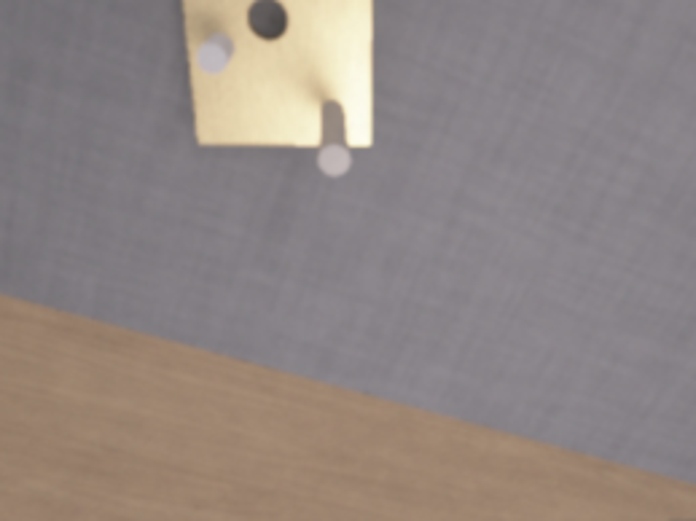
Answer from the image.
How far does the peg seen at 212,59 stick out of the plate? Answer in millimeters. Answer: 26 mm
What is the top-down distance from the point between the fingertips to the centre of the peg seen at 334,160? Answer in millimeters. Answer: 20 mm
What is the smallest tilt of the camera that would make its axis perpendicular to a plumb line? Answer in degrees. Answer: 64 degrees
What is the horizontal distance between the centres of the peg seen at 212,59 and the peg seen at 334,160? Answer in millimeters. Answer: 53 mm
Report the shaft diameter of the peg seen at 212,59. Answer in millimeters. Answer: 11 mm
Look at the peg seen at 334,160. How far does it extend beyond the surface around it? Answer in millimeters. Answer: 69 mm
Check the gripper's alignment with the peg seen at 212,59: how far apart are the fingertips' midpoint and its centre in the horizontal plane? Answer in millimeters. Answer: 73 mm
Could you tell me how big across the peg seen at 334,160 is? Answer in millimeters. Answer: 11 mm
